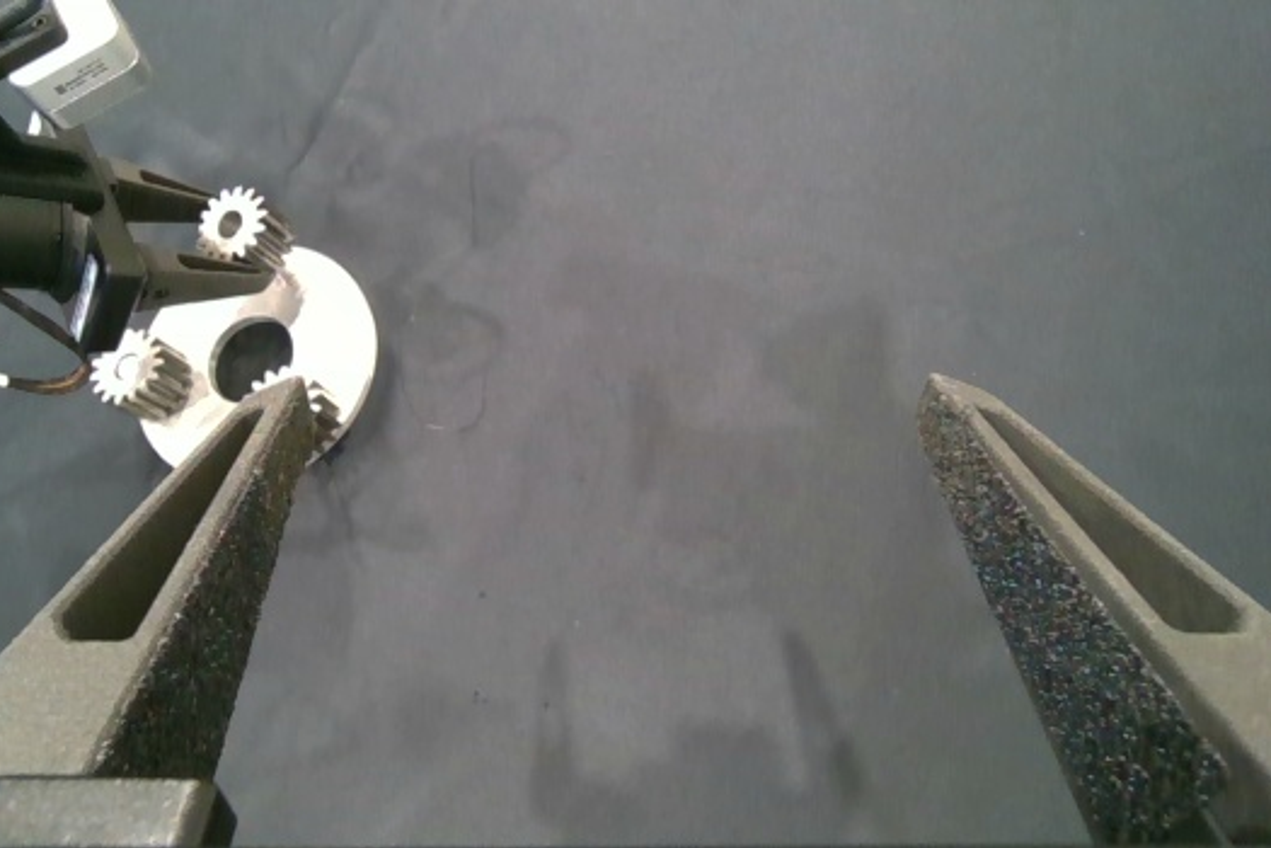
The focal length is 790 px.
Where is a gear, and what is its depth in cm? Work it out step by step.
Pixel: (139, 376)
Edge pixels: (126, 410), (160, 343)
Apparent size = √((160 - 126)² + (410 - 343)²) = 75 px
True size ≈ 3.9 cm
Distance = focal length × true size / apparent size = 790 × 3.9 / 75 = 41.1 cm
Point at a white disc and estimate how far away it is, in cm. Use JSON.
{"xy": [323, 313], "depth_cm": 42.4}
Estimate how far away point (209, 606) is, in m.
0.086
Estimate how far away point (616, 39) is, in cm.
45.3
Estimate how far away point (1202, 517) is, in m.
0.324
